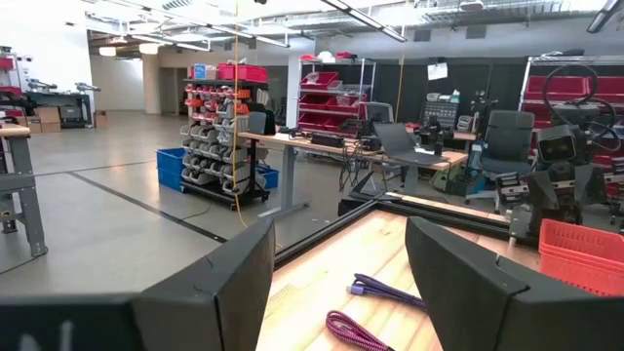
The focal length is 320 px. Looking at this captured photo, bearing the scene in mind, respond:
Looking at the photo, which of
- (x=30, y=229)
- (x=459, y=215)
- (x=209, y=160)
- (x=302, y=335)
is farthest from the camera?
(x=209, y=160)

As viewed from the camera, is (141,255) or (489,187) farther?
(489,187)

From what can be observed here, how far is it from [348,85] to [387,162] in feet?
14.01

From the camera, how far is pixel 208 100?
3549 mm

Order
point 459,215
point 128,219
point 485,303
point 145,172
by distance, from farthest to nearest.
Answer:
point 145,172, point 128,219, point 459,215, point 485,303

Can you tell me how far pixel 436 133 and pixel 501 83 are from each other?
3226mm

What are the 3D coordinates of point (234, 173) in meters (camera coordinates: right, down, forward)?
(-0.792, -0.053, 3.114)

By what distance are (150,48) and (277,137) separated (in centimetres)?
452.9

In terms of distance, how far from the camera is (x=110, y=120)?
627.9 centimetres

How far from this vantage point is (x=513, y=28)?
493.5 centimetres

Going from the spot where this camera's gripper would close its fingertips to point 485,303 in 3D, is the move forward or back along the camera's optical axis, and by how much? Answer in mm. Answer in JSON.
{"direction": "back", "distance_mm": 44}

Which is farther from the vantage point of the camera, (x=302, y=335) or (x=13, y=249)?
(x=13, y=249)

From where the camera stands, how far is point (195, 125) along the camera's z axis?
3.75 m

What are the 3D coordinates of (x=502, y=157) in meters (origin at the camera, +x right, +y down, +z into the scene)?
(2.388, -0.267, 3.989)

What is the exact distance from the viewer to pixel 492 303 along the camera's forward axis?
6.3cm

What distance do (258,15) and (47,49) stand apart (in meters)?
3.49

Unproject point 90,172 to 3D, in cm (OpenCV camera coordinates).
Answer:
(-312.5, -8.8, 434.9)

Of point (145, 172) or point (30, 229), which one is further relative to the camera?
point (145, 172)

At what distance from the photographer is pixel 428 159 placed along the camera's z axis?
6.948 feet

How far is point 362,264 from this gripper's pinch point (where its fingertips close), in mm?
453

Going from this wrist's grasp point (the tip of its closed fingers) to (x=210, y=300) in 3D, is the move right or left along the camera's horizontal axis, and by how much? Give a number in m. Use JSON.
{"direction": "left", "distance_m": 0.029}

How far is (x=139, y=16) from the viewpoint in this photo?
18.118 feet

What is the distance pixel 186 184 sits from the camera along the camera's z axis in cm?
379.1

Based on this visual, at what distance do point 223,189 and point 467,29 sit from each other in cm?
477.7

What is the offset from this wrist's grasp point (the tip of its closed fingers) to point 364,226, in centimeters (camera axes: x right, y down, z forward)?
(9.9, 8.8, 59.4)

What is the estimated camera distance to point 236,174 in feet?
10.85

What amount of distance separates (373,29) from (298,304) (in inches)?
248.66
